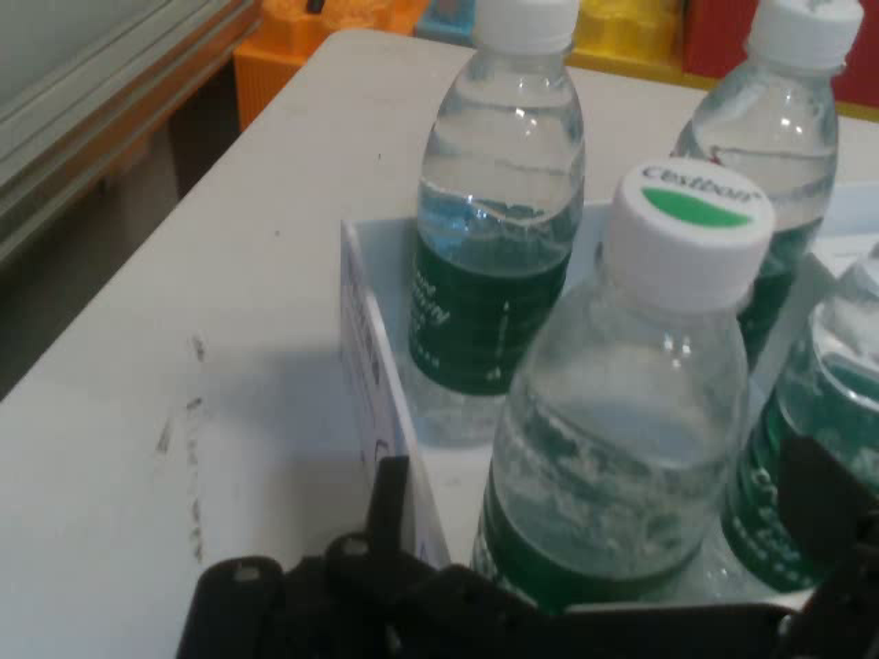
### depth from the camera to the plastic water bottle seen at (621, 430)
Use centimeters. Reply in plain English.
The plastic water bottle seen at (621, 430) has a depth from the camera of 18 cm.

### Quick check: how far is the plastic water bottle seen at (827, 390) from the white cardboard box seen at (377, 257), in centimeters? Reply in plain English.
The plastic water bottle seen at (827, 390) and the white cardboard box seen at (377, 257) sit about 18 cm from each other.

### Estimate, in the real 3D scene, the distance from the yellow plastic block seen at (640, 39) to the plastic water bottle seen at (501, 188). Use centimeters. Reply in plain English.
The distance from the yellow plastic block seen at (640, 39) to the plastic water bottle seen at (501, 188) is 75 cm.

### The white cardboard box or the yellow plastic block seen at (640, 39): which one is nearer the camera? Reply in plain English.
Out of the white cardboard box and the yellow plastic block seen at (640, 39), closest to the camera is the white cardboard box.

